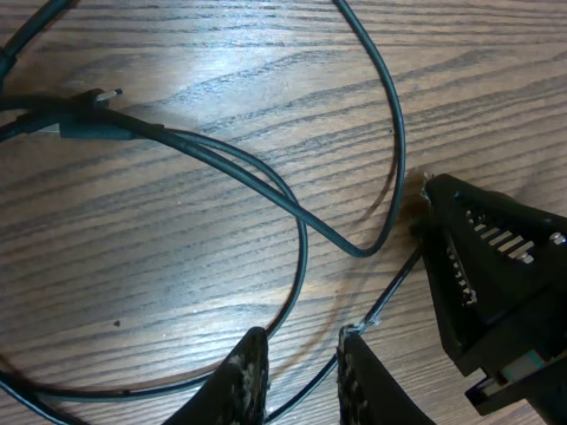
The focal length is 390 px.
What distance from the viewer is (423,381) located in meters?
0.27

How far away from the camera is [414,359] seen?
262mm

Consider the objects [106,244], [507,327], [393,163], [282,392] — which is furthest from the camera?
[282,392]

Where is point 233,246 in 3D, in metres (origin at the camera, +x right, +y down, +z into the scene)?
(-0.025, 0.017, 0.197)

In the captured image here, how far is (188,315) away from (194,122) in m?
0.10

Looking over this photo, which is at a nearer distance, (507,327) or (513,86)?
(507,327)

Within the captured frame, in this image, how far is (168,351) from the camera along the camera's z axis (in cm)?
20.4

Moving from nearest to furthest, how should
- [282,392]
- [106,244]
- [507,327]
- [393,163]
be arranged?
[507,327] → [106,244] → [393,163] → [282,392]

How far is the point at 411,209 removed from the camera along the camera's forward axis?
223 millimetres

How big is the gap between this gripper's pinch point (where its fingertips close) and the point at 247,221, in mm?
106

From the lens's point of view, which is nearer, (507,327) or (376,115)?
(507,327)

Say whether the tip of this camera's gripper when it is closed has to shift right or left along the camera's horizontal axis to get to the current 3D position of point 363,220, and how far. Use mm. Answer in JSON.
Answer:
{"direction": "right", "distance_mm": 40}

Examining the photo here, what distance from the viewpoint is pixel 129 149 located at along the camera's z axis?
0.17 m

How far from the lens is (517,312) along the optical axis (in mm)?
140

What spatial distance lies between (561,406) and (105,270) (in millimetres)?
200

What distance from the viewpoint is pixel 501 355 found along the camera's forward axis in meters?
0.15

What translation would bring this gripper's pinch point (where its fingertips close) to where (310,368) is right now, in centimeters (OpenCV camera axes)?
(1.1, 6.3, 14.2)

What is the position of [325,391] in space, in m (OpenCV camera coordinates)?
(0.027, 0.116, 0.246)

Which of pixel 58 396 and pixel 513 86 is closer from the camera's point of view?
pixel 58 396

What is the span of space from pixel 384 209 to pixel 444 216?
0.04 meters

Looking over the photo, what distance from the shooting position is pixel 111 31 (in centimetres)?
15.4

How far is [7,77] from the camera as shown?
14.9 centimetres

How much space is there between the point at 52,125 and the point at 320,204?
124mm

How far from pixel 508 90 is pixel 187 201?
0.19m

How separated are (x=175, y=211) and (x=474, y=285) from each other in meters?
0.14

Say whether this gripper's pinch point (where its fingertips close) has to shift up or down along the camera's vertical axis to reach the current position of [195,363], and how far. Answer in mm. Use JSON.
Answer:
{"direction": "down", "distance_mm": 48}

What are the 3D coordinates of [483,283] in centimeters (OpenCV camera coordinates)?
(8.4, 3.0, 15.5)
